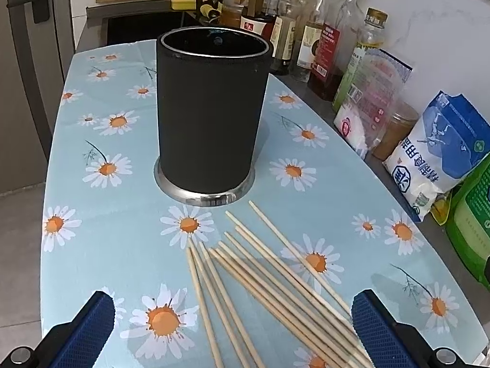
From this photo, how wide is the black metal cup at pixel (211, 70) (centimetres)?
9.6 cm
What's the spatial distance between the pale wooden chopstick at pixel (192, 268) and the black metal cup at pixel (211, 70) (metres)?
0.170 m
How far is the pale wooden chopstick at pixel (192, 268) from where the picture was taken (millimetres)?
265 mm
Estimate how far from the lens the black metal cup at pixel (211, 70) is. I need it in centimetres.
21.0 cm
